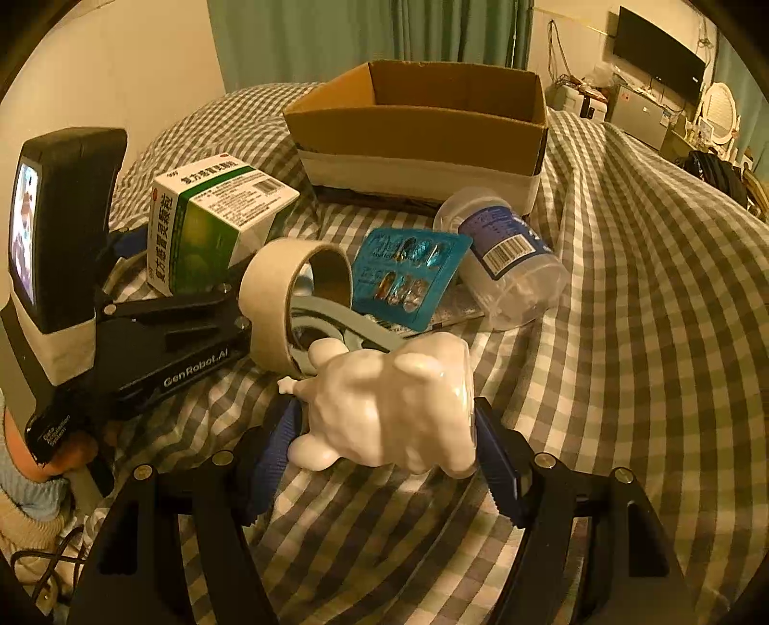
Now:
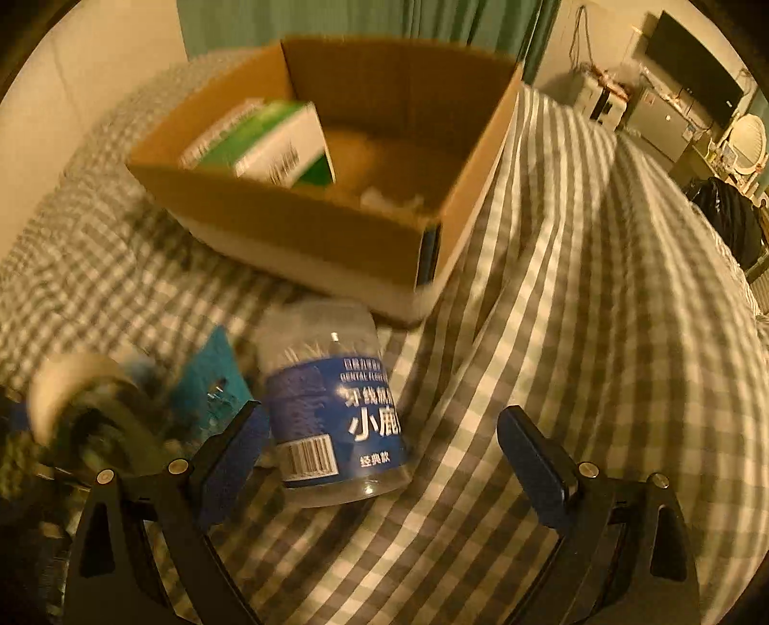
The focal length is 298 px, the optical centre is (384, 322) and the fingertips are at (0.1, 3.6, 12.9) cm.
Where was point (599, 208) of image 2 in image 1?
[604, 166]
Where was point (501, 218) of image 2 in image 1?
[547, 174]
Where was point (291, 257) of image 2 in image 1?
[430, 171]
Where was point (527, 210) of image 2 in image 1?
[560, 171]
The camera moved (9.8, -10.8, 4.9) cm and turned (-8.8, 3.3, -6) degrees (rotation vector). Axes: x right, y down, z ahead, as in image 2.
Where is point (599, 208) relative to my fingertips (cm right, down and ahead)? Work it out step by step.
Same point in image 1: (604, 166)
Lens distortion: too large to triangulate
Depth by eye: about 20.3 cm
Right of the camera: about 19.6 cm
Down from the camera: about -10.4 cm
Offset = (right, down, depth) - fingertips = (19.6, -10.4, 20.3) - (0.1, 3.6, 12.9) = (19.5, -14.0, 7.4) cm
Between the fingers? no
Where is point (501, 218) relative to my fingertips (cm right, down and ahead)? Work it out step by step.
Same point in image 1: (547, 174)
Lens distortion: too large to triangulate
Depth by eye: about 20.1 cm
Right of the camera: about 8.8 cm
Down from the camera: about -7.8 cm
Offset = (right, down, depth) - fingertips = (8.8, -7.8, 20.1) - (0.1, 3.6, 12.9) = (8.7, -11.4, 7.2) cm
Between the fingers? no
